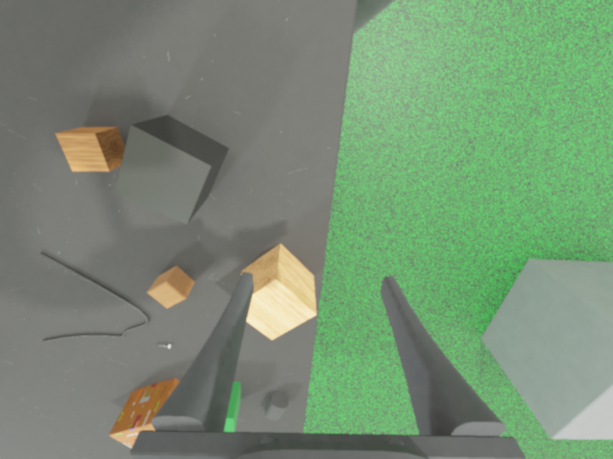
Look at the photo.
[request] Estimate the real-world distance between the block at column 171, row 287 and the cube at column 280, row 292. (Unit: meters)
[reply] 0.125 meters
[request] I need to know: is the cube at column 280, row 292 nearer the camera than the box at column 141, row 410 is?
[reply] Yes
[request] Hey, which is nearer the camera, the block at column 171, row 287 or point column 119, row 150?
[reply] Point column 119, row 150
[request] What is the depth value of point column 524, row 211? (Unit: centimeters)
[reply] 123.4 centimeters
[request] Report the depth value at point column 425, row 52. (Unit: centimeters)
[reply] 91.1 centimeters
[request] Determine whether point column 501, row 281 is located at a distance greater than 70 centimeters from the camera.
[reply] Yes
